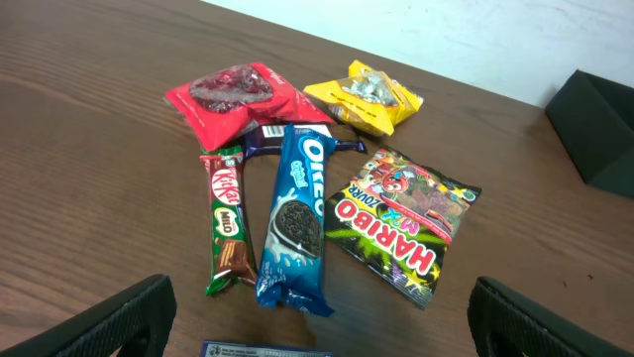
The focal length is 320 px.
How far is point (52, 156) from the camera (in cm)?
27.8
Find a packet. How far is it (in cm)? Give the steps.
Position in the image: (394, 213)
Opposite edges: (334, 193), (448, 247)
Size in pixels = sqrt((448 - 334)**2 + (247 - 193)**2) = 126 px
Actual size ~ 11.2 cm
Depth = focal length * actual size / size in pixels = 320 * 11.2 / 126 = 28.4 cm
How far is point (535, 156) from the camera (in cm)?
45.6
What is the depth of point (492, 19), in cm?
53.4
